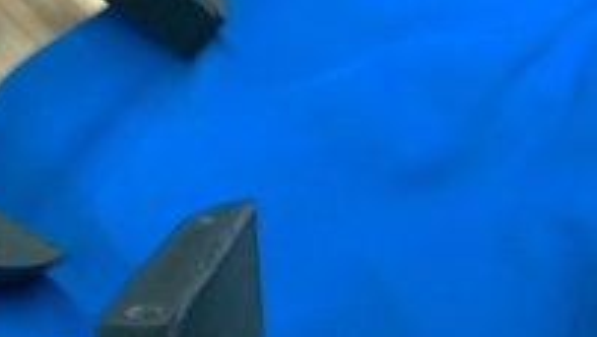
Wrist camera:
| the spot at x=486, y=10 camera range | 0.152 meters. |
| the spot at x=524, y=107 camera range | 0.125 meters. |
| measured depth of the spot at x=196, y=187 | 0.125 meters. |
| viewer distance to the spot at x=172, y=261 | 0.077 meters. |
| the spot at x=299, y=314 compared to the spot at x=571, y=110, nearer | The spot at x=299, y=314. |
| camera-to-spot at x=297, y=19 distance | 0.161 meters. |
